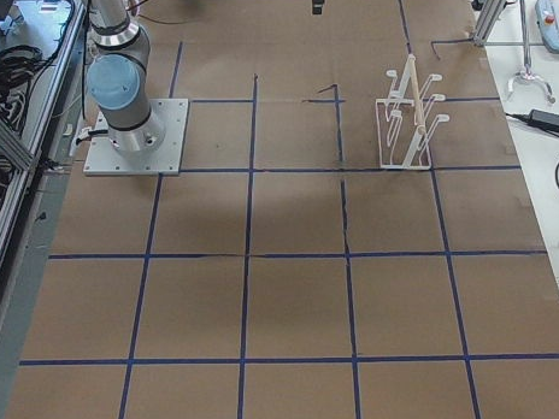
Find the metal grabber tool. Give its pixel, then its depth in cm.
(528, 74), 143.2 cm
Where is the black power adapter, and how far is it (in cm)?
(539, 117), 132.9 cm
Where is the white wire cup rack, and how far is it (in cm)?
(407, 123), 123.7 cm
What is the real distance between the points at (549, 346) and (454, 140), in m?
0.55
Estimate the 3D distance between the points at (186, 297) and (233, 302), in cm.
10.9
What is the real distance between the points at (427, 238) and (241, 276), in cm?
45.5
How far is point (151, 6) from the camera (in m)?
1.47
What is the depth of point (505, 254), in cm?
105.4
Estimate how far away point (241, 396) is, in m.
0.91
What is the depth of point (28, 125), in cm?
207.4
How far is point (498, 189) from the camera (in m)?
1.15
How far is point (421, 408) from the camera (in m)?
0.90
